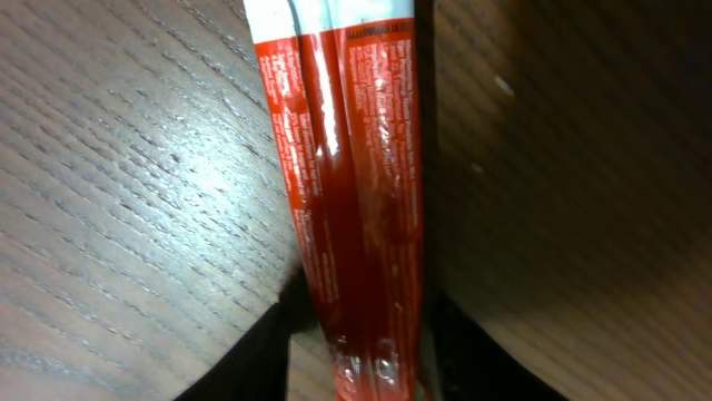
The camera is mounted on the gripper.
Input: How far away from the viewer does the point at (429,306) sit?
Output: about 0.09 meters
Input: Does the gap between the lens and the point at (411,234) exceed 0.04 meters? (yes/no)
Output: yes
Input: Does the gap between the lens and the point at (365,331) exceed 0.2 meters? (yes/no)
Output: no
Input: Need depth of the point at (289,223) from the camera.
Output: about 0.09 meters
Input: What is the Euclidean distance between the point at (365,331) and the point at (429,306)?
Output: about 0.02 meters
